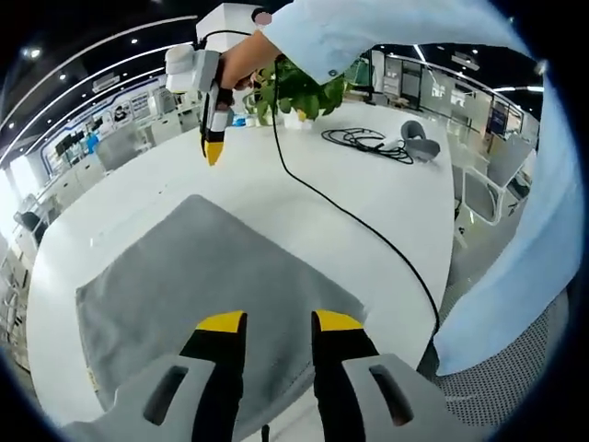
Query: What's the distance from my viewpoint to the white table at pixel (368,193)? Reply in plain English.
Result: The camera is 357 millimetres from the white table at pixel (368,193).
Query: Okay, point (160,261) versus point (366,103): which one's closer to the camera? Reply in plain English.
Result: Point (160,261) is in front.
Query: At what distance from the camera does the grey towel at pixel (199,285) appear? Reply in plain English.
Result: About 224 millimetres from the camera.
